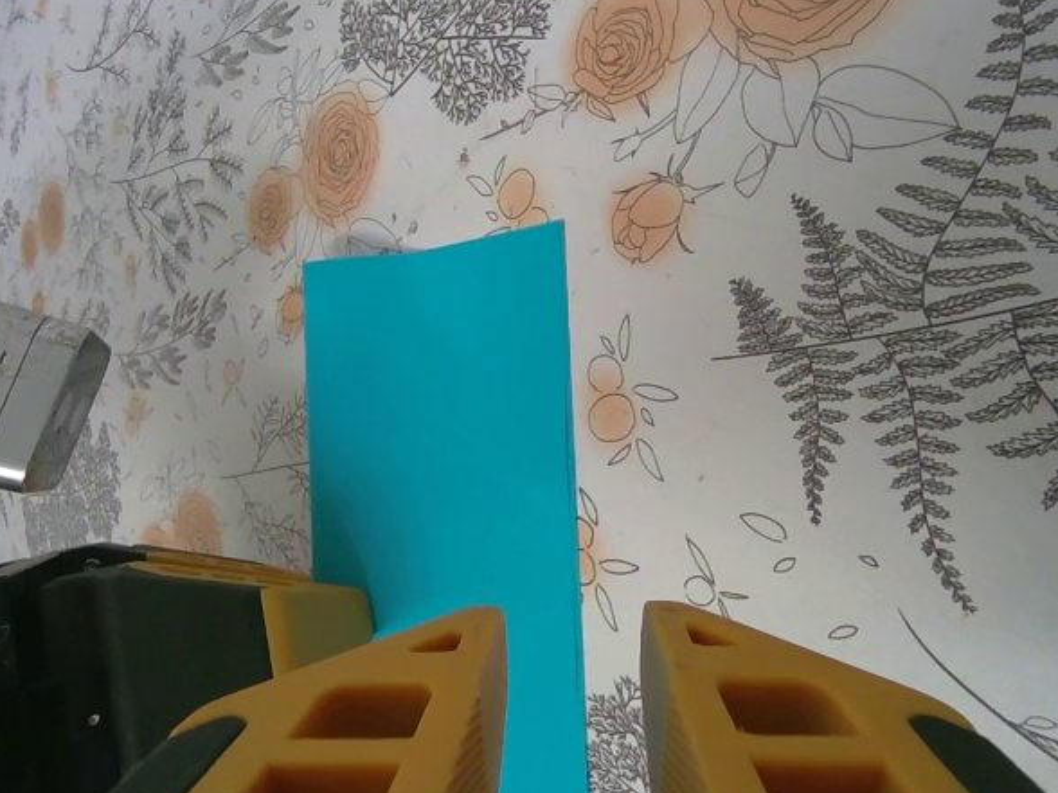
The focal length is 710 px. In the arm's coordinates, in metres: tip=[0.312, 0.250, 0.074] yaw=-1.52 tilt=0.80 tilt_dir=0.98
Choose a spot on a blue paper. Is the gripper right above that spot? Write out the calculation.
Blue paper: at (438, 347)
Spot straight below the gripper: (765, 551)
Gap right in the image ≈ -0.092 m
Gap up in the image ≈ 0.042 m
Image right, in the arm's axes = (cos(yaw), sin(yaw)) = (cos(-1.52), sin(-1.52)) = (0.051, -0.999)
Image up, in the arm's axes = (-sin(yaw), cos(yaw)) = (0.999, 0.051)
Move = gap right * image right + gap up * image up = -0.092 * (0.051, -0.999) + 0.042 * (0.999, 0.051) = (0.037, 0.094) m
Goal = tip + move = (0.312, 0.250) + (0.037, 0.094) = (0.349, 0.344) m
Length of the move = sqrt(0.037^2 + 0.094^2) = 0.101 m
Lined up (within 0.02 m)? 0.101 >= 0.02, so no
